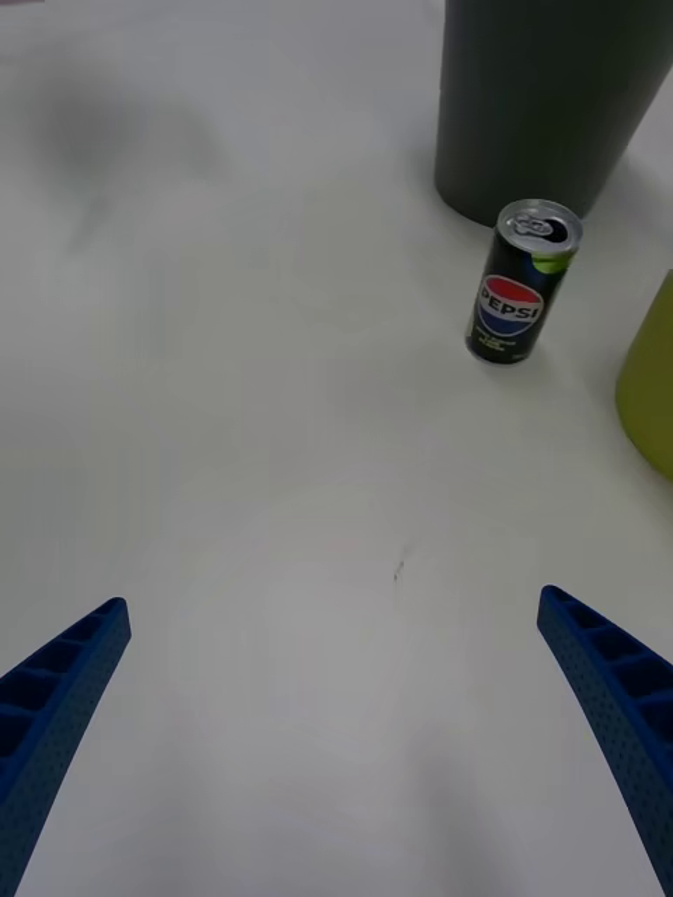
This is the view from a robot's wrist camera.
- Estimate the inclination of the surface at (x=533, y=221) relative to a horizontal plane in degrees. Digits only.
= 4
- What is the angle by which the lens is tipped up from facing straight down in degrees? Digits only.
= 33
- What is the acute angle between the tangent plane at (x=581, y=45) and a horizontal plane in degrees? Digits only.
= 82
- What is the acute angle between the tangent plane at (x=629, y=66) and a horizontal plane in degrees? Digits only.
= 86
